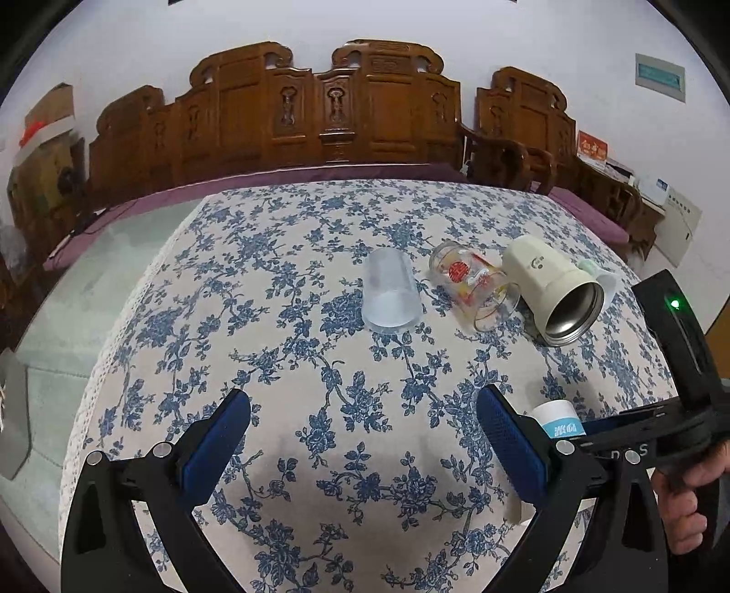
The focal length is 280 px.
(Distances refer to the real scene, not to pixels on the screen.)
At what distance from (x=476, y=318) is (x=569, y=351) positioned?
12.7 cm

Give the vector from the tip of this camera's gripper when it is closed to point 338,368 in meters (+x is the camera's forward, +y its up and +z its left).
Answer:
(0.122, -0.019, 0.024)

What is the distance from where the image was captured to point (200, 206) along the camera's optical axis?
1.774 ft

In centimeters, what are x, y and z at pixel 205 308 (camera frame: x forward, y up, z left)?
(30.3, 0.2, 19.3)

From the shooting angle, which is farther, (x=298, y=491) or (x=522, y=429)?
(x=298, y=491)

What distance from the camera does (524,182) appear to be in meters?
0.725

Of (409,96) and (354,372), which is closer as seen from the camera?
(354,372)

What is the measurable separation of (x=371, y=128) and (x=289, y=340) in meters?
1.187

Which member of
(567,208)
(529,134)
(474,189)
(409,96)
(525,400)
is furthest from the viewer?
(529,134)

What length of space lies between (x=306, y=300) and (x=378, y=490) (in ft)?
0.712

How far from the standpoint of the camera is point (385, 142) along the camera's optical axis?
3.690 ft

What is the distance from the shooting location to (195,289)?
0.327m

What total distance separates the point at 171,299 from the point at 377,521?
354 millimetres

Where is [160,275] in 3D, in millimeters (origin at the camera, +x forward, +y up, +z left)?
(351, 54, 317)

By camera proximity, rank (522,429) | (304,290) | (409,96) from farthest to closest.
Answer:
(409,96) → (304,290) → (522,429)

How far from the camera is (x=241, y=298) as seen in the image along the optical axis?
31.8 cm

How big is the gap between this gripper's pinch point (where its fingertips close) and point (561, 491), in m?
0.098

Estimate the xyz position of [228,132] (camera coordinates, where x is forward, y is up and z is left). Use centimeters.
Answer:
(101.0, 83.8, 64.1)

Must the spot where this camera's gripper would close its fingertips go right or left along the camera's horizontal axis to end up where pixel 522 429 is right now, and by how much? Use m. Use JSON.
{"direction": "right", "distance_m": 0.053}

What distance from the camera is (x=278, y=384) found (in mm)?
236

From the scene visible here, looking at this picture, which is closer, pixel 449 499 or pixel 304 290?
pixel 449 499

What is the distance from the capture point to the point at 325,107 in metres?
1.019

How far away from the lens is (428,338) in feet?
0.922

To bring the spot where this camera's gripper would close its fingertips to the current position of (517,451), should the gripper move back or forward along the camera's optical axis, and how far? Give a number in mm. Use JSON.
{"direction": "back", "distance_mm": 57}

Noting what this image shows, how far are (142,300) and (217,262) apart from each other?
0.132 m

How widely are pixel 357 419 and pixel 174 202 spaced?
3.775 feet

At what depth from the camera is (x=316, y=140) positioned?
1.093 metres
